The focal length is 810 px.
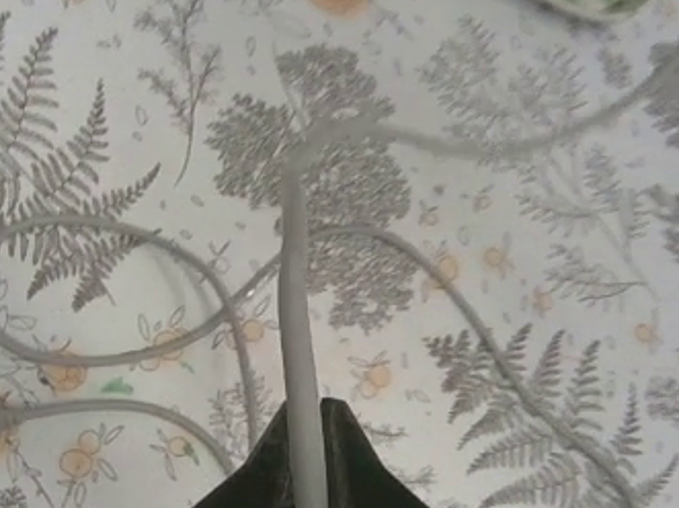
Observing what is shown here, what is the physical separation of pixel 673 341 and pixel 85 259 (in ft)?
0.94

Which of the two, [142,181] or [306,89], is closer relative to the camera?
[142,181]

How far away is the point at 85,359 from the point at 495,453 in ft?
0.62

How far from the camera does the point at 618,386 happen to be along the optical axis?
394 mm

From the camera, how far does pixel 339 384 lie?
357mm

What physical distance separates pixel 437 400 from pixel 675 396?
128mm

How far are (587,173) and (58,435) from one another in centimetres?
27.6

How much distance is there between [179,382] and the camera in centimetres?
33.9

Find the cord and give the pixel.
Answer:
(298, 283)

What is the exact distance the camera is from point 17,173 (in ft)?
1.10

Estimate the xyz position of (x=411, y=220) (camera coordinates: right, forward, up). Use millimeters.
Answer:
(33, 377, 15)

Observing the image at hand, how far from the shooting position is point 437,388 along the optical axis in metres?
0.37

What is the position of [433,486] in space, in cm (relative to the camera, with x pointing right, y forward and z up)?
(4.3, 36.3, -10.6)

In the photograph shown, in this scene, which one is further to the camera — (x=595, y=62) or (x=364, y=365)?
(x=595, y=62)

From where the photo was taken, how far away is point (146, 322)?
339mm

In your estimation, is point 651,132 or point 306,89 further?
point 651,132

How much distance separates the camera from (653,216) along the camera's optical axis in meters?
0.41

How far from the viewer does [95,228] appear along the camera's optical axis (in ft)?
1.11

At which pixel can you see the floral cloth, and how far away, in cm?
[435,408], 36.8 cm
